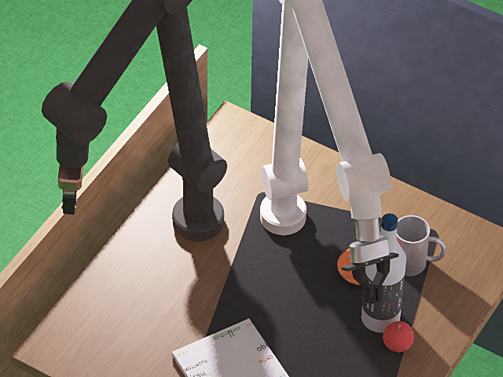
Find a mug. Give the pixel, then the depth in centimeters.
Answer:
[416,243], 432.8 centimeters

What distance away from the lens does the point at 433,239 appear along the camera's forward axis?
4349 mm

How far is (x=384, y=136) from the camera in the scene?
4710mm

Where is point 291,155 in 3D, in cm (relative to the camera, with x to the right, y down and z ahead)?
(7.7, -6.5, 429.6)

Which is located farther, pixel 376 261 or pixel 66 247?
pixel 66 247

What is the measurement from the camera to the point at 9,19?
5.692 m

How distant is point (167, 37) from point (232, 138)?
68.6cm

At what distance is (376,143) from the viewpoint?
186.62 inches

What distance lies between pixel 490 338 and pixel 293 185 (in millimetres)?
846

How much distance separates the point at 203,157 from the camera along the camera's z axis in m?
4.290

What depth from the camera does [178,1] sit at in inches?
153.10

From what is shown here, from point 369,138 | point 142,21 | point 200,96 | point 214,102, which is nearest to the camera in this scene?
point 142,21

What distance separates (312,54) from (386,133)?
83.1 centimetres

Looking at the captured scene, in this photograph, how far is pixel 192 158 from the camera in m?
4.285

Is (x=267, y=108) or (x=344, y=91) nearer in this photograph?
(x=344, y=91)

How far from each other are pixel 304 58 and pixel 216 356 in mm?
614

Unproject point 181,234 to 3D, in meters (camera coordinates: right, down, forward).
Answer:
(-0.141, 0.092, 4.456)

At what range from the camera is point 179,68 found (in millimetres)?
4055
